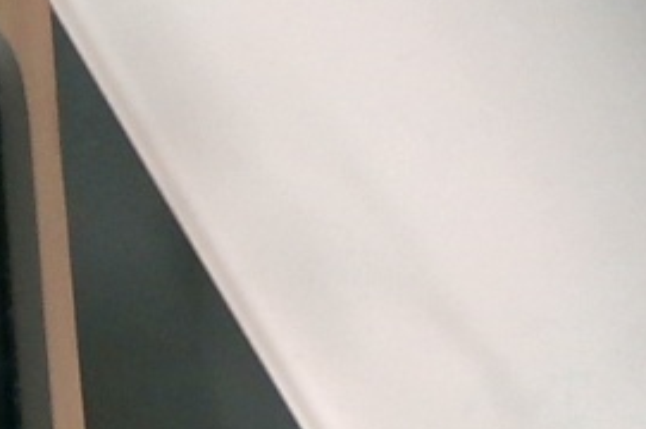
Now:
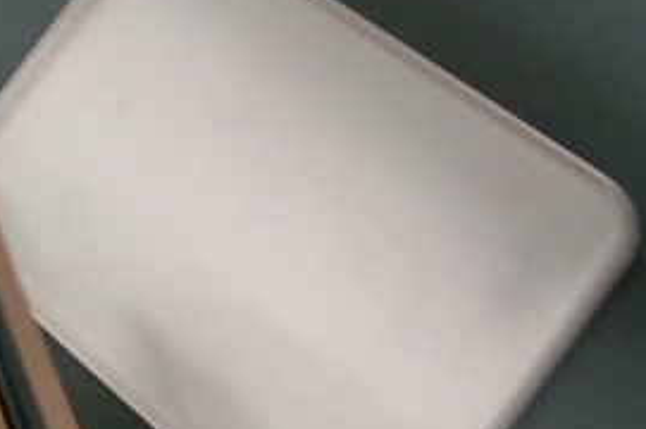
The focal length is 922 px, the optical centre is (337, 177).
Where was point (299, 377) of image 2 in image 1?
[473, 364]
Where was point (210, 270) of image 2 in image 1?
[397, 177]
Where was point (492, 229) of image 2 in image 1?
out of view
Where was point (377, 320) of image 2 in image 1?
[606, 329]
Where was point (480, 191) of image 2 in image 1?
out of view
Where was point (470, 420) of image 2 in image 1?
out of view
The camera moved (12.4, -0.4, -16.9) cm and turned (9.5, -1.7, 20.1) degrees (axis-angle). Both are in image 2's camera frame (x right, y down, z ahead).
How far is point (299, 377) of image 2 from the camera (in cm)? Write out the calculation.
Same point in image 1: (473, 364)
Lens distortion: small
Without the rotation = (473, 364) rotated by (-9.5, 1.7, -20.1) degrees = (594, 461)
Shift in x = 594 - 299 = 295 px
Pixels from centre = 594 - 337 = 257 px
Depth = (focal length * move right - pixels from centre * move ahead) / shift = (922 * 12.4 - 257 * (-16.9)) / 295 = (11432.8 - (-4343.3)) / 295 = 15776.1 / 295 = 53.5 cm
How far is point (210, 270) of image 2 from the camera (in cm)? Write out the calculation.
Same point in image 1: (397, 177)
Lens distortion: small
Without the rotation = (397, 177) rotated by (-9.5, 1.7, -20.1) degrees = (448, 302)
Shift in x = 448 - 210 = 238 px
Pixels from centre = 448 - 337 = 111 px
Depth = (focal length * move right - pixels from centre * move ahead) / shift = (922 * 12.4 - 111 * (-16.9)) / 238 = (11432.8 - (-1875.9)) / 238 = 13308.7 / 238 = 55.9 cm
